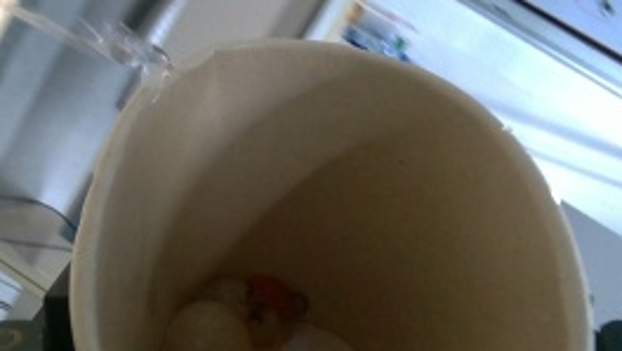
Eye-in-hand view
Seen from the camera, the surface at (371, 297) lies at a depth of 0.135 m.
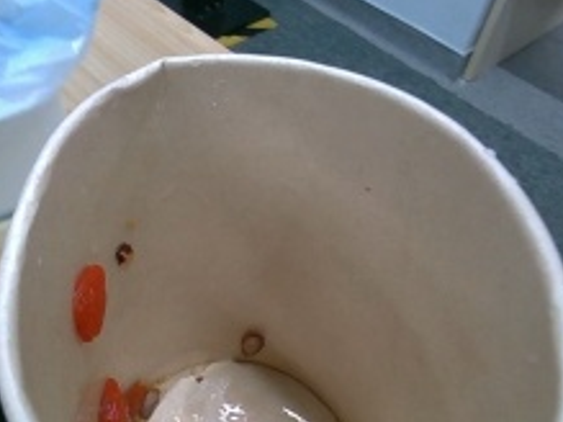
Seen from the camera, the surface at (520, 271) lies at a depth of 0.082 m.
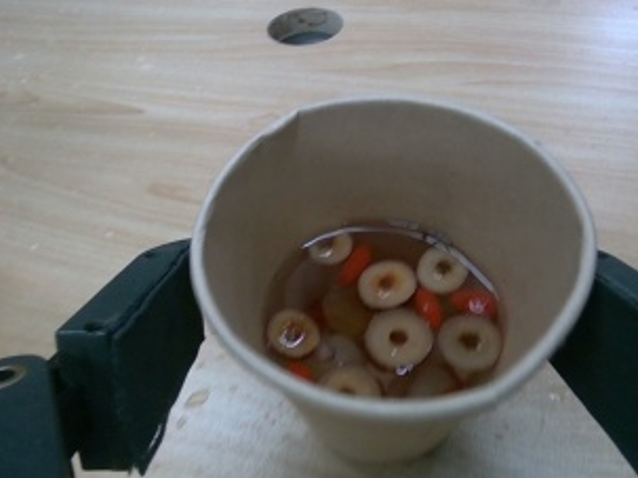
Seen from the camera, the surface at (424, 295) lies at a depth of 0.114 m.
